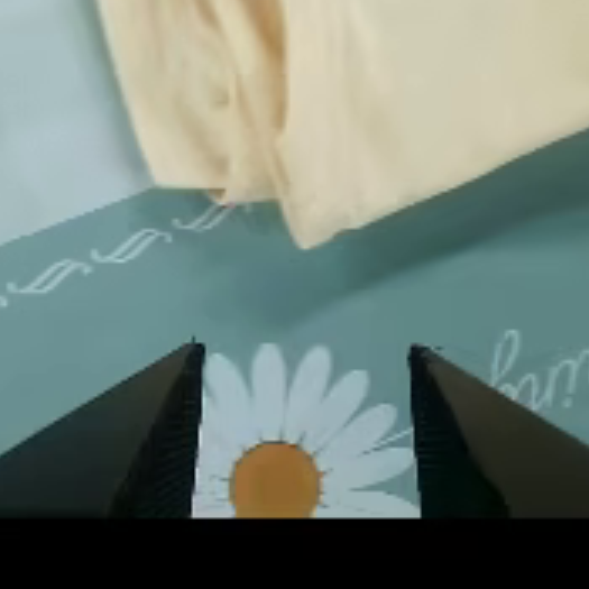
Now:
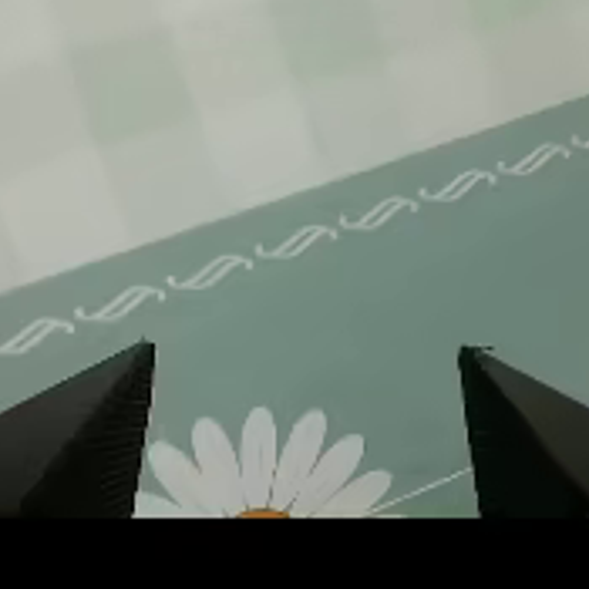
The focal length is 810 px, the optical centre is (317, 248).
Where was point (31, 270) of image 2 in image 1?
[52, 216]
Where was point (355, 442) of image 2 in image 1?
[360, 378]
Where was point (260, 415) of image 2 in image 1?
[270, 351]
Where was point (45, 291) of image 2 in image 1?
[64, 235]
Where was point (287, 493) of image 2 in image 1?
[298, 427]
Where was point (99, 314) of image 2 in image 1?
[112, 256]
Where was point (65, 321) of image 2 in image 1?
[83, 262]
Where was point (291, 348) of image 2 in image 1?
[296, 287]
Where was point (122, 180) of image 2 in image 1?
[134, 131]
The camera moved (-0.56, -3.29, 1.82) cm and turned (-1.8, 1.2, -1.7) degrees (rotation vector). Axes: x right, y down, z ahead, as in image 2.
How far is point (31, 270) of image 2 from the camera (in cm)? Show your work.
Match in image 1: (52, 216)
Lens distortion: small
Corrected for the turn = (52, 216) rotated by (1.8, -1.2, 1.7) degrees = (34, 182)
Parallax in y = 182 - 270 = -88 px
Pixels from centre = 182 - 248 = -66 px
Depth = (focal length * move down - pixels from centre * move ahead) / parallax = (810 * (-3.29) - (-66) * 1.82) / (-88) = (-2664.9 - (-120.12)) / (-88) = -2544.78 / (-88) = 28.9 cm
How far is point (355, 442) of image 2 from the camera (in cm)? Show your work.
Match in image 1: (360, 378)
Lens distortion: small
Corrected for the turn = (360, 378) rotated by (1.8, -1.2, 1.7) degrees = (339, 353)
Parallax in y = 353 - 442 = -89 px
Pixels from centre = 353 - 248 = 105 px
Depth = (focal length * move down - pixels from centre * move ahead) / parallax = (810 * (-3.29) - 105 * 1.82) / (-89) = (-2664.9 - 191.1) / (-89) = -2856 / (-89) = 32.1 cm
